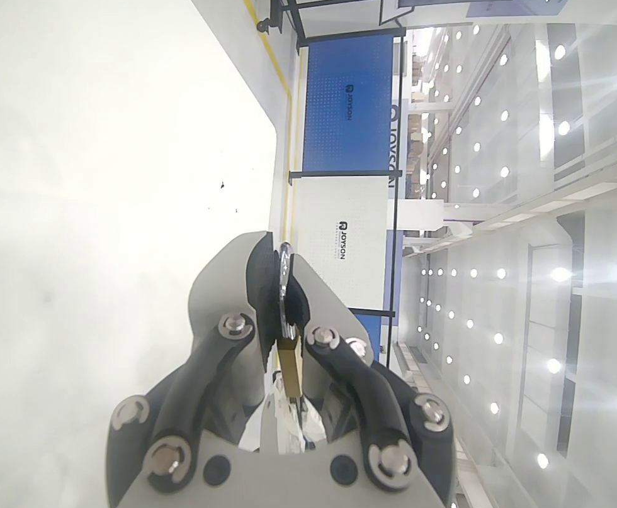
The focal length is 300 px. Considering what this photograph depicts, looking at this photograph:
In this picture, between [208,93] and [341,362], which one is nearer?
[341,362]

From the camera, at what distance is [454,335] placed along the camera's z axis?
620.8 cm

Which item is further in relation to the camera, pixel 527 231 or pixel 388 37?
pixel 527 231

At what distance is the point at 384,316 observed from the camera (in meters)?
3.01

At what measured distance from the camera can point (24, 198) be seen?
0.625 ft

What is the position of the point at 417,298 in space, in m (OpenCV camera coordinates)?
(2.411, 0.983, 6.786)

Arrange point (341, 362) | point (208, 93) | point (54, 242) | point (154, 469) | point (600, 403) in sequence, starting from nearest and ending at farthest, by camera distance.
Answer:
1. point (154, 469)
2. point (341, 362)
3. point (54, 242)
4. point (208, 93)
5. point (600, 403)

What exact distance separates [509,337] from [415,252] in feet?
7.66

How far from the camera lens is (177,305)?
383 mm

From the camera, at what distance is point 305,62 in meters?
3.23

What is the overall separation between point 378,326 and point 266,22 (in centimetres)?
275.2

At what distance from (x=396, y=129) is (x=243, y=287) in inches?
128.39

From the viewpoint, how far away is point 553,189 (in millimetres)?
4076

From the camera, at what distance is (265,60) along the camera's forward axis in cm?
239.3

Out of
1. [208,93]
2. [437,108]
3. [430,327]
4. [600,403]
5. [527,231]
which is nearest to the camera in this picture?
[208,93]

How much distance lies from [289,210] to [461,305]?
453.5 centimetres

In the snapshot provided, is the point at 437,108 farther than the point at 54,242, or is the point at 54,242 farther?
the point at 437,108

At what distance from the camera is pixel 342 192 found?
10.150 feet

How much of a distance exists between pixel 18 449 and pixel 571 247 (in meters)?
5.34

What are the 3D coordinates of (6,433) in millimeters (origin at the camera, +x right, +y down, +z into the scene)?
(-214, 127, 181)

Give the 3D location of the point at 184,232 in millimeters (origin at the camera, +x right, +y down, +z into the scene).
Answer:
(-164, -29, 389)

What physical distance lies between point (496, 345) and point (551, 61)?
13.922 feet

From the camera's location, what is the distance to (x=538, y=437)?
417.5 centimetres
